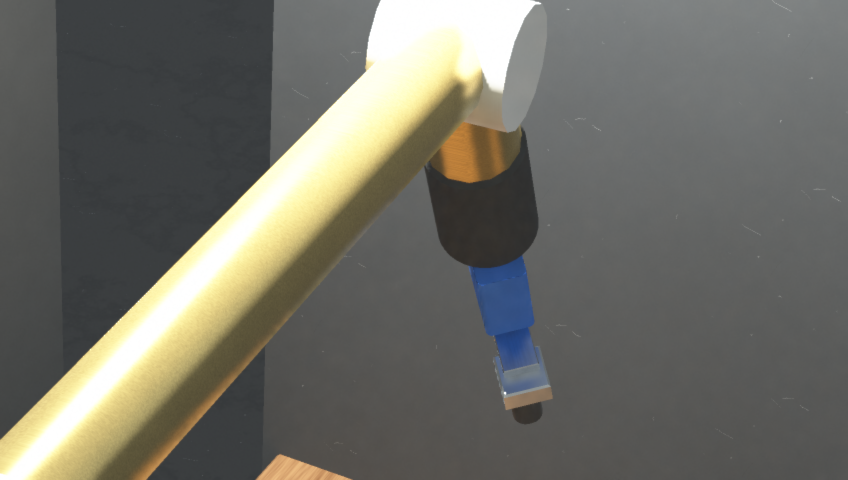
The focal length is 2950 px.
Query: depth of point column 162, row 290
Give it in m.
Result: Roughly 1.04 metres from the viewpoint.
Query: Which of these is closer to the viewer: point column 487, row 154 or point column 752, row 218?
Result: Point column 487, row 154 is in front.
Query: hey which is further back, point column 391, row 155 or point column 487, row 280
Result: Point column 487, row 280 is deeper.
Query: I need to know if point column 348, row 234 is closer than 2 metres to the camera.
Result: Yes
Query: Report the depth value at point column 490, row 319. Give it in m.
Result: Its depth is about 1.42 metres.
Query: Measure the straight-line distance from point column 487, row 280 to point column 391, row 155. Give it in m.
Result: Roughly 0.23 metres in a straight line.
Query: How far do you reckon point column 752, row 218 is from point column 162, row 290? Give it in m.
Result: 0.58 metres or so.
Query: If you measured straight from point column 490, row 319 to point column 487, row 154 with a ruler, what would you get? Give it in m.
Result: About 0.13 metres, straight-line.
